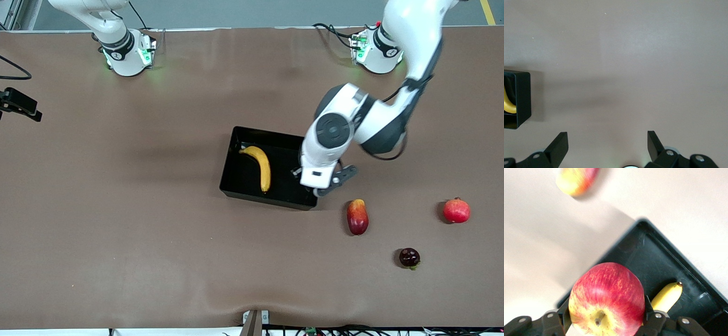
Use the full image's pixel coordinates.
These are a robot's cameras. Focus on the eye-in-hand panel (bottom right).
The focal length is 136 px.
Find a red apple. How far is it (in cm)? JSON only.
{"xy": [607, 297], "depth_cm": 11.0}
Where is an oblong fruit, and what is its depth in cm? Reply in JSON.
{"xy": [575, 180], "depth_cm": 25.1}
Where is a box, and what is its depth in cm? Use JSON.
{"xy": [644, 255], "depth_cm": 32.1}
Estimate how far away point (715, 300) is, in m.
0.326
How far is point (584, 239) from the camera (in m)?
0.328
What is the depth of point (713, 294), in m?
0.321
